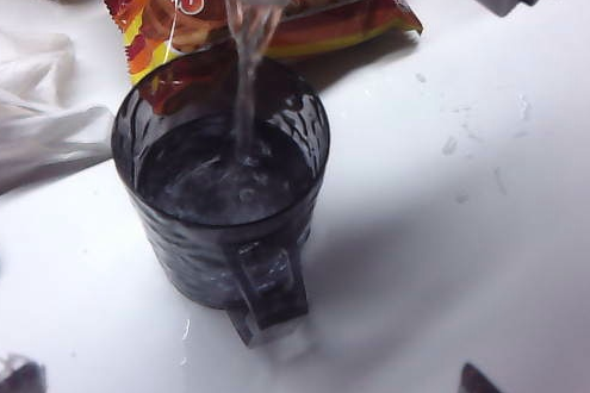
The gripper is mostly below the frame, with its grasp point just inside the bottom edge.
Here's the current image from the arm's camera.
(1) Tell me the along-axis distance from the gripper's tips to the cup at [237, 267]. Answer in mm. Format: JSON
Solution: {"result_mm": 93}
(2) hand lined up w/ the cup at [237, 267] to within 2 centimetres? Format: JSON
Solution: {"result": false}
